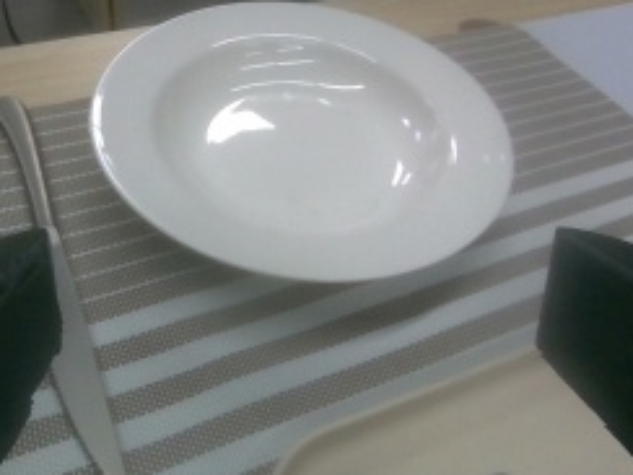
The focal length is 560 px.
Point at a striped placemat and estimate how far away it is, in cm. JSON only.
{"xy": [245, 356], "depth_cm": 22.6}
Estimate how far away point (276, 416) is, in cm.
21.1
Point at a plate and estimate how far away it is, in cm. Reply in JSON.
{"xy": [302, 144], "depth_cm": 30.8}
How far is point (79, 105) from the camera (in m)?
0.324
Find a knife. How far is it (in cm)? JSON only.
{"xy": [73, 369], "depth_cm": 21.5}
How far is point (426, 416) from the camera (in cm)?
21.3
